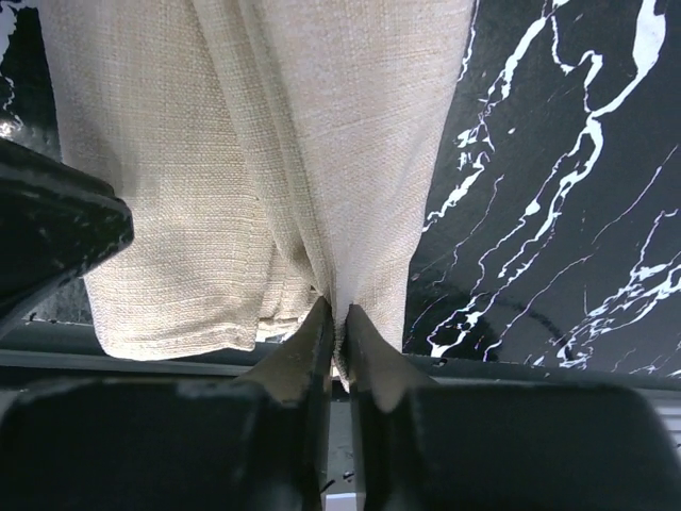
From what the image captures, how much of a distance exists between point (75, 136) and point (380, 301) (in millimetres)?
106

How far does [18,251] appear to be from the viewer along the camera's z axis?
85 mm

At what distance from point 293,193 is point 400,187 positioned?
0.108 ft

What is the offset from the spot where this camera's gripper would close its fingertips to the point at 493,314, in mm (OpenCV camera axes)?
(83, 10, 78)

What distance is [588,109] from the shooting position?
0.516 feet

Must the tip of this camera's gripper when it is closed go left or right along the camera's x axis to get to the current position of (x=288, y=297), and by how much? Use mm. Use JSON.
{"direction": "left", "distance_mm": 19}

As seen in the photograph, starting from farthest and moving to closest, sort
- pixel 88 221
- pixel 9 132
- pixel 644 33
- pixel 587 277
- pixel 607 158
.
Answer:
pixel 587 277 → pixel 607 158 → pixel 644 33 → pixel 9 132 → pixel 88 221

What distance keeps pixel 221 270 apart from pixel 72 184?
0.193 ft

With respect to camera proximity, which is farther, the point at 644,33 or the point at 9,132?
the point at 644,33

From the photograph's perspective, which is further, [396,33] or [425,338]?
[425,338]

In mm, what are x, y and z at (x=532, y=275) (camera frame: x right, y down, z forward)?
(97, 8, 214)

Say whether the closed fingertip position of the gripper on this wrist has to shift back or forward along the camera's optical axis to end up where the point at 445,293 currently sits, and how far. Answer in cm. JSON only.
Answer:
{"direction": "forward", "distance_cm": 5.7}

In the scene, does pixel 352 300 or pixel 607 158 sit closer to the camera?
pixel 352 300

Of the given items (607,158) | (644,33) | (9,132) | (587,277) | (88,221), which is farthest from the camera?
(587,277)

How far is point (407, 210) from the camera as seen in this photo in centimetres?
13.6

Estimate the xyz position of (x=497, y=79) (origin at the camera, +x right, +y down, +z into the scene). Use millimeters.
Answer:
(52, -62, 141)

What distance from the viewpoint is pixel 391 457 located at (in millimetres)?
51

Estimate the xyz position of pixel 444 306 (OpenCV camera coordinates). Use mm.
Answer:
(51, 23, 213)

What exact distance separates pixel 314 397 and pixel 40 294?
67 mm

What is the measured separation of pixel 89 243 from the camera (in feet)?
0.325

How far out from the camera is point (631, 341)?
28.8cm

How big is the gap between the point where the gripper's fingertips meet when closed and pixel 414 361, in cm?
10.7

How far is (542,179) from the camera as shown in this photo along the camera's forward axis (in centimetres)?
17.4

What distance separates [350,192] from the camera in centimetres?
11.9

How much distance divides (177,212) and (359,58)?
0.235 feet

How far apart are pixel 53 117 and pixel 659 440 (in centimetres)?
14.7

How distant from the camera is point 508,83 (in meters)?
0.143
